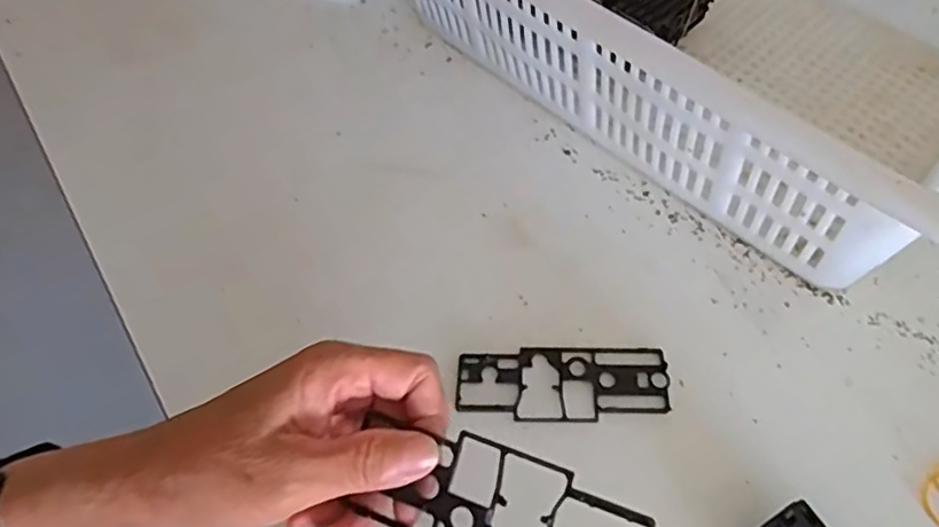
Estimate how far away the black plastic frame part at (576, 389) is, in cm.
39.0
